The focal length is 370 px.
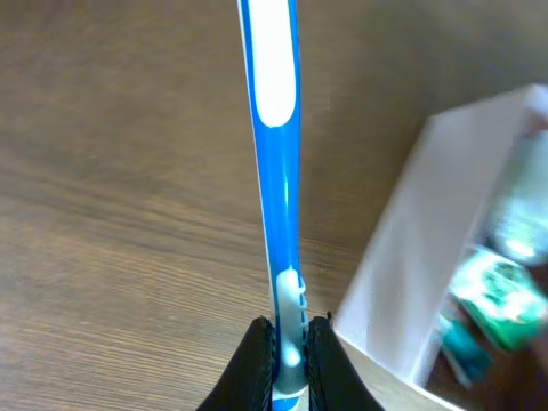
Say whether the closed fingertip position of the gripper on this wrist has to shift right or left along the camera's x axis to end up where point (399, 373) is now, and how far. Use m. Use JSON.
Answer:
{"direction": "right", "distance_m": 0.065}

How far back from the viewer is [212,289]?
0.808 feet

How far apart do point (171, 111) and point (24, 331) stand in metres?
0.154

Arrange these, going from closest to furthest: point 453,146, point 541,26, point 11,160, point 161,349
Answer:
1. point 11,160
2. point 161,349
3. point 453,146
4. point 541,26

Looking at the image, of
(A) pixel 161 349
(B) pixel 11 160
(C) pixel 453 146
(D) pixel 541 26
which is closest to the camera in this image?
(B) pixel 11 160

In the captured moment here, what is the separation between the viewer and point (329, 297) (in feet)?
0.889

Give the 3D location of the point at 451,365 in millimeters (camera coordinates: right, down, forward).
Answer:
(149, 135, 300)

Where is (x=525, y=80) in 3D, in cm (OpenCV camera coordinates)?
(23.8, -11.8, 33.5)

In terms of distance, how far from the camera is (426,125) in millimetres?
299

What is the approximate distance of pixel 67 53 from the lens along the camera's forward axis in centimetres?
22.4

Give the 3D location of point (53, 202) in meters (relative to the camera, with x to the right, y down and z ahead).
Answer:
(-0.127, -0.002, 0.220)

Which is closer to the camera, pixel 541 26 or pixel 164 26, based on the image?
pixel 164 26

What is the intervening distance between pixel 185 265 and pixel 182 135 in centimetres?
8.4

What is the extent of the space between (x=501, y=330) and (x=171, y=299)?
254 mm

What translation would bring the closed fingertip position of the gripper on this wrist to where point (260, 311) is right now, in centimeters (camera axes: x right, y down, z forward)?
(-1.3, 3.9, 16.1)

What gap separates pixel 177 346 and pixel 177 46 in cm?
19.3

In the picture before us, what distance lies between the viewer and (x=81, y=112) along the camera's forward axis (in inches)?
8.88

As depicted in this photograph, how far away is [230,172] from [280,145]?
0.592 ft

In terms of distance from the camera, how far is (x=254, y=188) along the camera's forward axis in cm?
25.5

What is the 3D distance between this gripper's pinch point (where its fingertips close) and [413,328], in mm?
142

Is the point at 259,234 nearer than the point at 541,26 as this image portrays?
Yes

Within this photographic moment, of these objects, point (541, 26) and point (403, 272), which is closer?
point (403, 272)

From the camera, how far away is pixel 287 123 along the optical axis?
7.2 cm

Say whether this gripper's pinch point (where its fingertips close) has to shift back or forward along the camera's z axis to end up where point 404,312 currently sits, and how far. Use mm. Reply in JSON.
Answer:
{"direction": "forward", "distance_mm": 126}

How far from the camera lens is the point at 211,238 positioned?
247 millimetres

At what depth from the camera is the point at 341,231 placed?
0.275 meters

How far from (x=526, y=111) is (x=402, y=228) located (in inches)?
4.24
